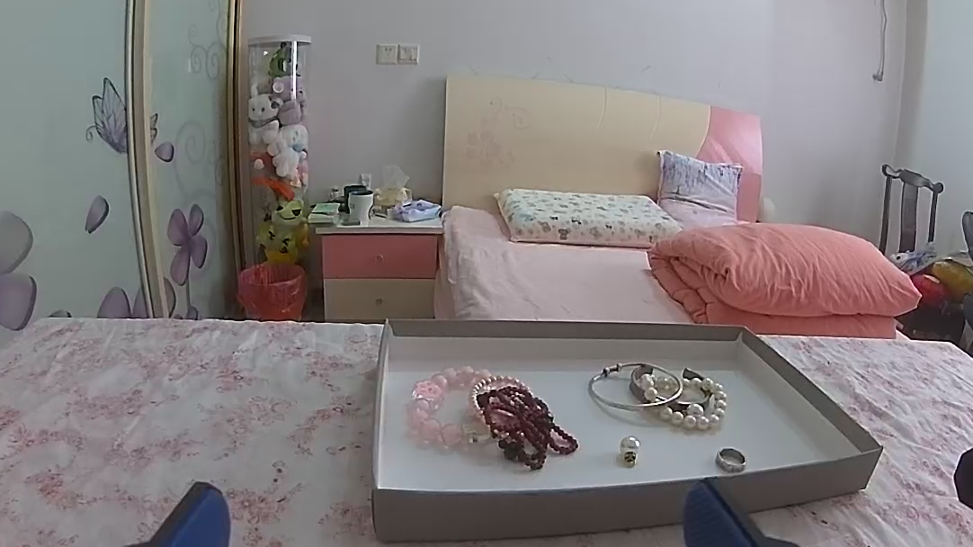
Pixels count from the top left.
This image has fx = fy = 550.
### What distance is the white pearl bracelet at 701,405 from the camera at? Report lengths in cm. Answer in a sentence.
Its depth is about 38.4 cm.

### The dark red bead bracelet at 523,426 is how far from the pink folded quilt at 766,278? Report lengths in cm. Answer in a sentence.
It comes to 110.8 cm.

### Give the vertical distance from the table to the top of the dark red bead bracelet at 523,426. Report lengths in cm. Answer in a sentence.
It reaches 1.8 cm.

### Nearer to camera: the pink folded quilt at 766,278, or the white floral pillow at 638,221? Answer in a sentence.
I'd say the pink folded quilt.

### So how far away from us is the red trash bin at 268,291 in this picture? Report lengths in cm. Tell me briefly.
Looks like 190.3 cm.

